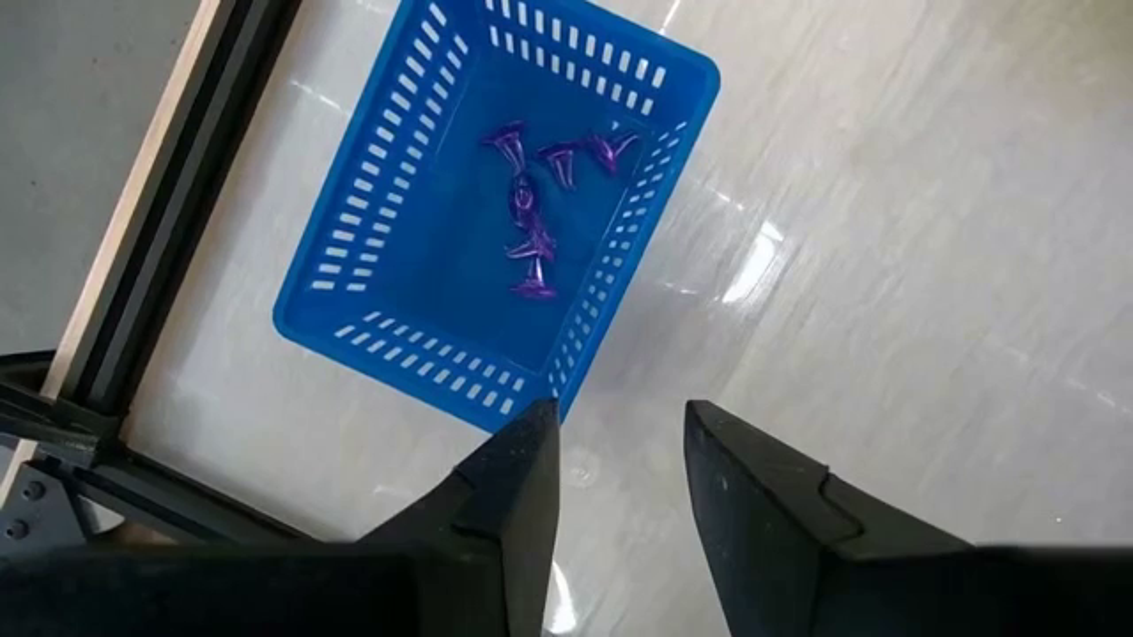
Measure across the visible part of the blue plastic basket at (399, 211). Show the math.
Real size ≈ 11.2 cm
Opposite edges: (347, 127), (637, 262)
Size in the image = √((637 − 347)² + (262 − 127)²) = 320 px
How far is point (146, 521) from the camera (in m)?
0.258
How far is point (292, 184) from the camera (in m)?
0.262
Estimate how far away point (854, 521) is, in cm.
6.2
